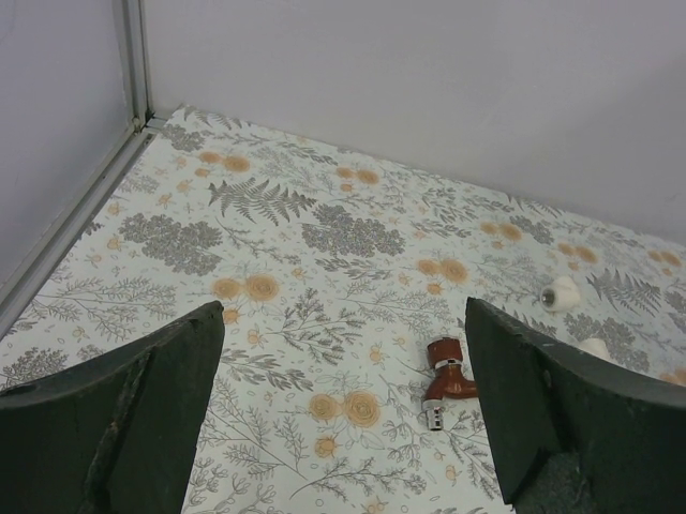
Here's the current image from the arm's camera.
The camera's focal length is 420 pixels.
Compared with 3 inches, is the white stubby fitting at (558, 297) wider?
Nope.
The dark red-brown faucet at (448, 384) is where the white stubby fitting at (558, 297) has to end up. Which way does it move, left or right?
left
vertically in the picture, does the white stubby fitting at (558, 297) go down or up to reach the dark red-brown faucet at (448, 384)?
down
